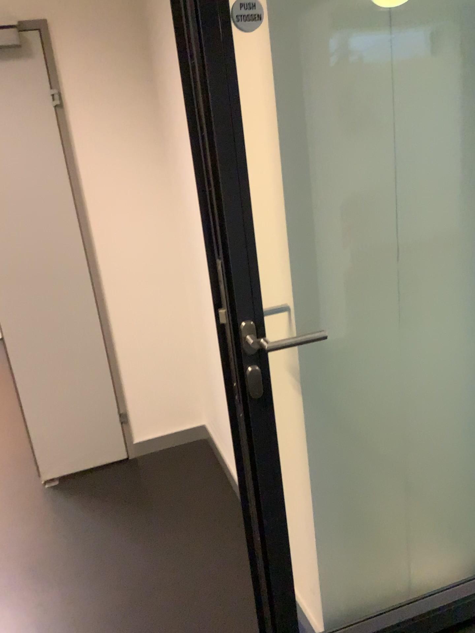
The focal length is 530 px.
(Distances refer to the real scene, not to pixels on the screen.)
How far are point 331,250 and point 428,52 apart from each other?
484mm

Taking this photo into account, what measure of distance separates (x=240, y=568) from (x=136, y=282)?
1337mm

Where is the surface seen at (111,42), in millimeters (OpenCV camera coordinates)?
(-530, -1136, 2242)

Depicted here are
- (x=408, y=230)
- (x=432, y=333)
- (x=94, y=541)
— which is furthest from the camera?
(x=94, y=541)

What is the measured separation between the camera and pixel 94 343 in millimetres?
2531

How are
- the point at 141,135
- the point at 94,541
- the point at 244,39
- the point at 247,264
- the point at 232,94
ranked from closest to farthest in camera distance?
the point at 232,94 < the point at 247,264 < the point at 244,39 < the point at 94,541 < the point at 141,135

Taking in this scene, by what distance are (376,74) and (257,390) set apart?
734 mm

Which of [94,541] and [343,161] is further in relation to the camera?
[94,541]

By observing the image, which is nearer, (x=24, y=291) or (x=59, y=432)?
(x=24, y=291)

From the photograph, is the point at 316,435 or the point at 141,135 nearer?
the point at 316,435

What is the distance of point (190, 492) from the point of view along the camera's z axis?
7.84 ft

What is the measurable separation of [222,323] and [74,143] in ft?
5.15

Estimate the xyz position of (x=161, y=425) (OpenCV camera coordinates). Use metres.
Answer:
(-0.40, 0.61, 2.78)

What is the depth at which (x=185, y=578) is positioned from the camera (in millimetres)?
1881

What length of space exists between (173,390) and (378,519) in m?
1.48

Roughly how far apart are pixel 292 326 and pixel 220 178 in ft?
1.51

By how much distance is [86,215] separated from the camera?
7.81 ft

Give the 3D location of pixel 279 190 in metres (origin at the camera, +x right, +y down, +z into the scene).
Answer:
(0.10, -0.26, 1.17)

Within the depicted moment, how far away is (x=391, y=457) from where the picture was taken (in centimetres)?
143

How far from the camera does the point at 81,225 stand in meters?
2.38

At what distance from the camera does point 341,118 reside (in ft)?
3.79

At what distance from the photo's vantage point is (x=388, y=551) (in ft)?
4.95

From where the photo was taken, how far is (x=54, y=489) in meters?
2.55
